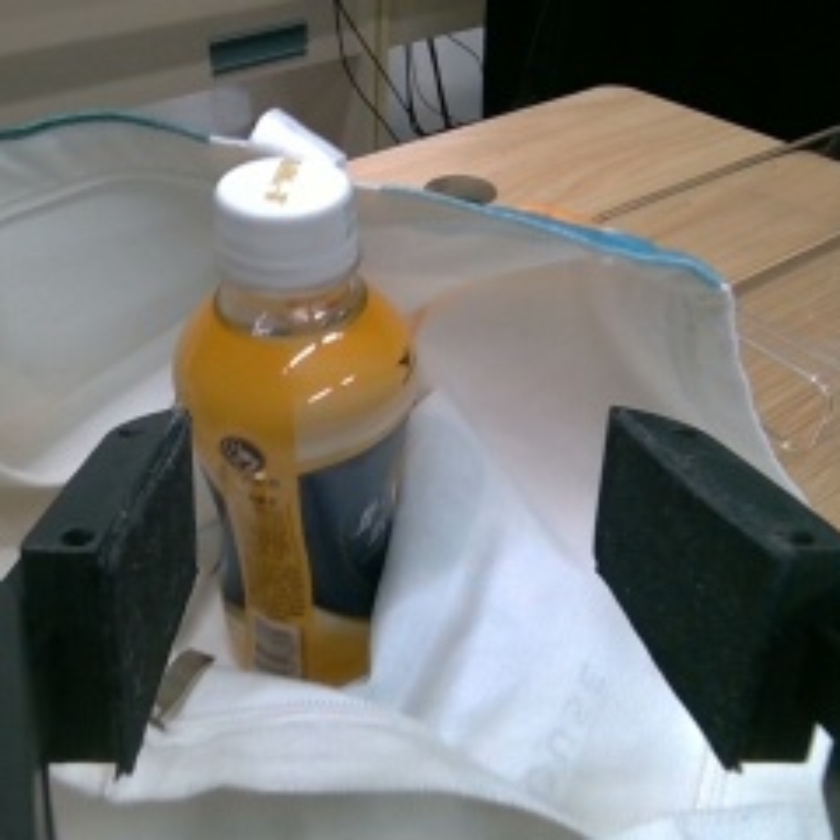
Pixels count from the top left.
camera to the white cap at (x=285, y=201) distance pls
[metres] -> 0.152 metres or so.
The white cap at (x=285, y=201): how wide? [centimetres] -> Approximately 2.9 centimetres.
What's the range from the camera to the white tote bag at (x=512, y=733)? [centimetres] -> About 21.3 centimetres from the camera.
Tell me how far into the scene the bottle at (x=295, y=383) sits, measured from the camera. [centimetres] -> The camera is 16.6 centimetres from the bottle at (x=295, y=383).
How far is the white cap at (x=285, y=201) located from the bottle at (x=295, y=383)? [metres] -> They're about 0.039 metres apart.
